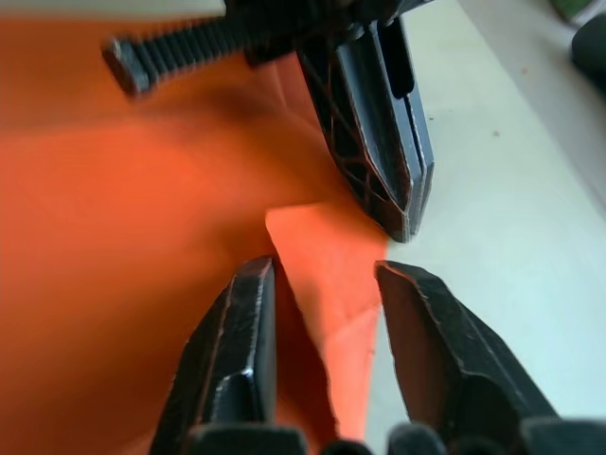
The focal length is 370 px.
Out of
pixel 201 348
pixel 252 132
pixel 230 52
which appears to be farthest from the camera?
pixel 252 132

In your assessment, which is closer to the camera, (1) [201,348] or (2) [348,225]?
(1) [201,348]

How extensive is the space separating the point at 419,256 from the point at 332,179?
0.04 metres

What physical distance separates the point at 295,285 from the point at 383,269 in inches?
1.03

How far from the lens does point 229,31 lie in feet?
0.33

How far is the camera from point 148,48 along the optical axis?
89 mm

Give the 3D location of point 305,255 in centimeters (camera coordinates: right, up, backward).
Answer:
(0.1, -0.9, -11.3)

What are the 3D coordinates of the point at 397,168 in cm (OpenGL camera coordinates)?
(2.9, 1.8, -11.5)

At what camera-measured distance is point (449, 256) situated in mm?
142

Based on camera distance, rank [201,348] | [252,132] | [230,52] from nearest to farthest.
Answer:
[201,348], [230,52], [252,132]

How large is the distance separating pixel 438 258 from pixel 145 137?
11.1 cm

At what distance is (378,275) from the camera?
96mm

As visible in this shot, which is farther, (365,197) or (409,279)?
(365,197)

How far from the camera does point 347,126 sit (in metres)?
0.11

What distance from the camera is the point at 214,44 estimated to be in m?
0.10

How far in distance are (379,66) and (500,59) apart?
0.18 meters

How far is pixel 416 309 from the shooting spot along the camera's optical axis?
7.6 cm

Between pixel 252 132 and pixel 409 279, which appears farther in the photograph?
pixel 252 132

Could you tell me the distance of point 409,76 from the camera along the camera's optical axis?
0.11 meters

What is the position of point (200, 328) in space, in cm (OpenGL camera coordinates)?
(-1.9, -1.9, -6.9)

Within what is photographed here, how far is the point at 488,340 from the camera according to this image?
6.5 centimetres

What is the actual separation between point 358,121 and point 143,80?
2.28 inches
